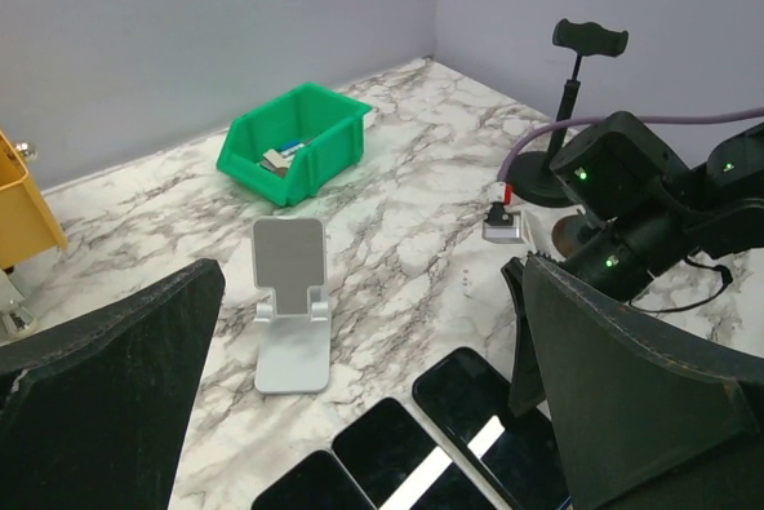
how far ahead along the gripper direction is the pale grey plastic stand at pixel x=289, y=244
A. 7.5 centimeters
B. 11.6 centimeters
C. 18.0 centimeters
C
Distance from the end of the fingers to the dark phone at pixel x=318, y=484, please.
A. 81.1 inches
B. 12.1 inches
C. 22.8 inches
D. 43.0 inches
B
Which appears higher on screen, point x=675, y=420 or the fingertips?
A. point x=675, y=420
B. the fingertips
B
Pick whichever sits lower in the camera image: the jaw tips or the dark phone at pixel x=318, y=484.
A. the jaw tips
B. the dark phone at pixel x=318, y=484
B
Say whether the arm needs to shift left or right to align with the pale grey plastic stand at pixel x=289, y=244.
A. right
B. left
B
